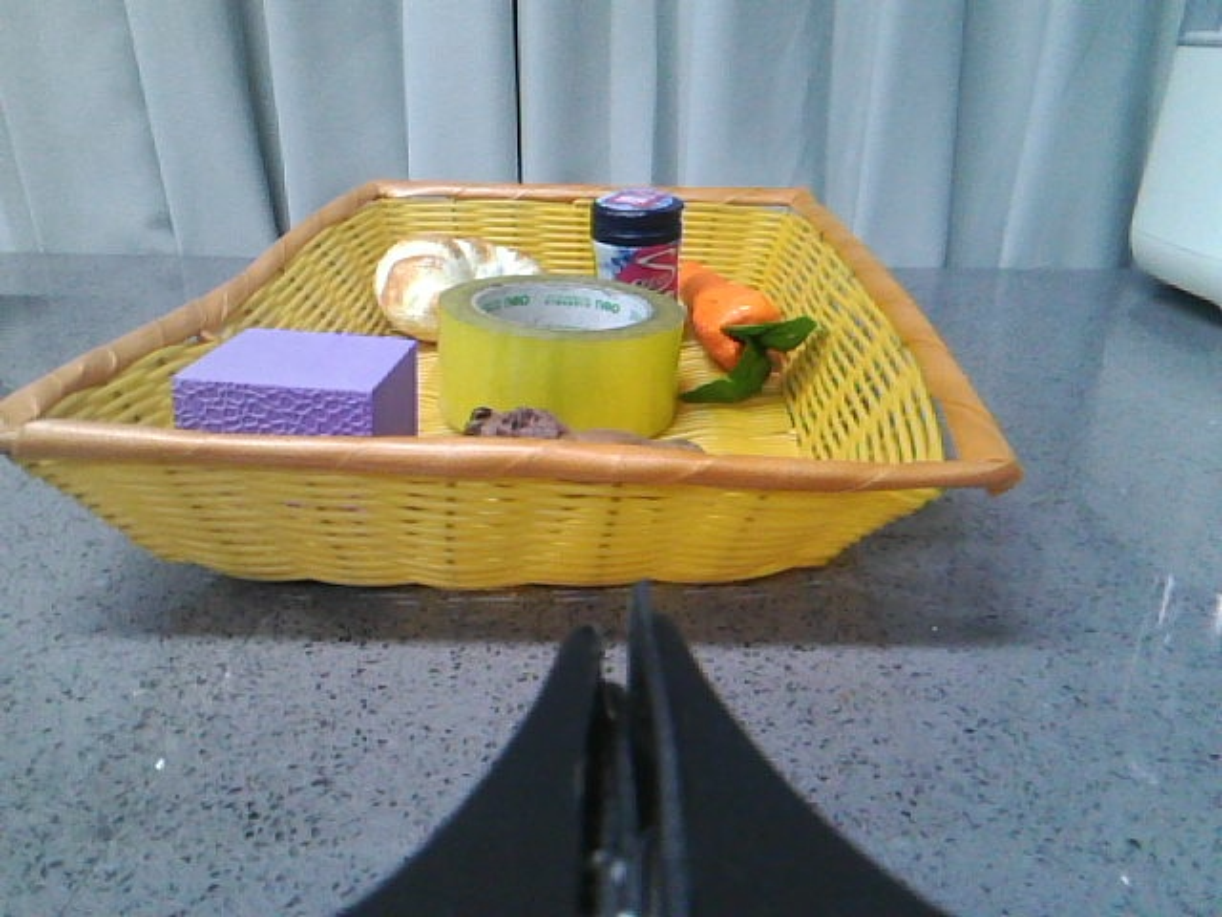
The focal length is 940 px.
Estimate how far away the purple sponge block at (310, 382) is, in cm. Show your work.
Actual size: about 7.5 cm
Edge pixels: (174, 380), (415, 384)
Size in pixels = sqrt((415 - 174)^2 + (384 - 380)^2) = 241 px
Depth = focal length * actual size / size in pixels = 940 * 7.5 / 241 = 29.3 cm
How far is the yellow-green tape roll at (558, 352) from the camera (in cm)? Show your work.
Actual size: about 10.4 cm
Edge pixels: (438, 350), (681, 358)
Size in pixels = sqrt((681 - 438)^2 + (358 - 350)^2) = 243 px
Depth = focal length * actual size / size in pixels = 940 * 10.4 / 243 = 40.2 cm
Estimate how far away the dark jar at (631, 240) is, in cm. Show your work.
Actual size: about 4.5 cm
Edge pixels: (592, 238), (680, 243)
Size in pixels = sqrt((680 - 592)^2 + (243 - 238)^2) = 88 px
Depth = focal length * actual size / size in pixels = 940 * 4.5 / 88 = 48.1 cm
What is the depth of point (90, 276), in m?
0.710
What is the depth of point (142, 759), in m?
0.239
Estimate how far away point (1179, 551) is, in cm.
33.5
